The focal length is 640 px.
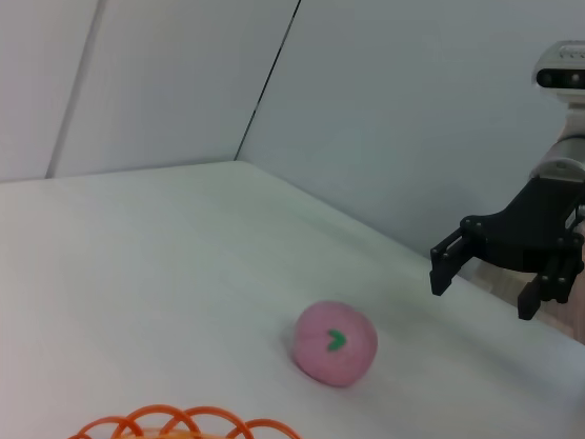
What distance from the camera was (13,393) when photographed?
33.6 cm

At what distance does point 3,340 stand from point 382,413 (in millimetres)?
262

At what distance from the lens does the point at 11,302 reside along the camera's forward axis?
15.96 inches

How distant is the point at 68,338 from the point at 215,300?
0.473 feet

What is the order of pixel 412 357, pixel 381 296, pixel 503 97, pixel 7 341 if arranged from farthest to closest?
pixel 503 97 > pixel 381 296 > pixel 412 357 > pixel 7 341

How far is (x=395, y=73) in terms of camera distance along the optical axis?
85.2 centimetres

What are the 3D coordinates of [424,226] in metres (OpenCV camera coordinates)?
(0.180, 0.010, 0.878)

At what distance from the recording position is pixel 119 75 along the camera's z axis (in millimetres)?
626

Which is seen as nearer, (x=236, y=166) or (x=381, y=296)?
(x=381, y=296)

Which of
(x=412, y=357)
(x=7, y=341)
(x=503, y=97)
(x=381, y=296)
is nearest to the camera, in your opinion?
(x=7, y=341)

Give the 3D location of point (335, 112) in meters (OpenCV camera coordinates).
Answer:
(0.059, -0.149, 0.891)

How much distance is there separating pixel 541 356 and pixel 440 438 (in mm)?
295

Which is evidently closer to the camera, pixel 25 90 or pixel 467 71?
pixel 25 90

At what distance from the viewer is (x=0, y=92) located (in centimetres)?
51.0

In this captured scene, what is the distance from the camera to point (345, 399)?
0.46 m

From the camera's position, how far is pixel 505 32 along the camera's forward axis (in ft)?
2.60

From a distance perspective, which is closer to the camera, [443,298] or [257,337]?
[257,337]

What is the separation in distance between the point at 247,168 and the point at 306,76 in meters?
0.15

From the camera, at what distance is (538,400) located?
602 mm

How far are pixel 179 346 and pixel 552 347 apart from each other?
495mm

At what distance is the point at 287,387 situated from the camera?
448 mm

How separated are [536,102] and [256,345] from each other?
1.689ft

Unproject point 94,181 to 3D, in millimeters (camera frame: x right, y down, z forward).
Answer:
(-199, -38, 643)
